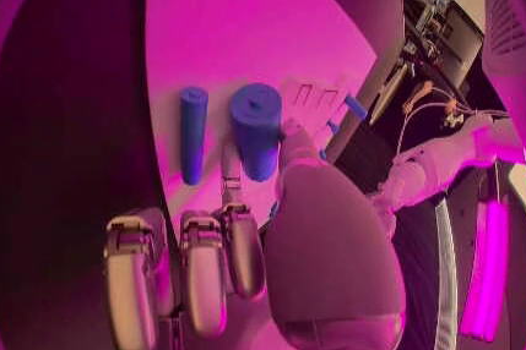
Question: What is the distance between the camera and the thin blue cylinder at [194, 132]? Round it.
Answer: Somewhere near 8 centimetres.

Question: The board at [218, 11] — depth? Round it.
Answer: 6 centimetres from the camera.

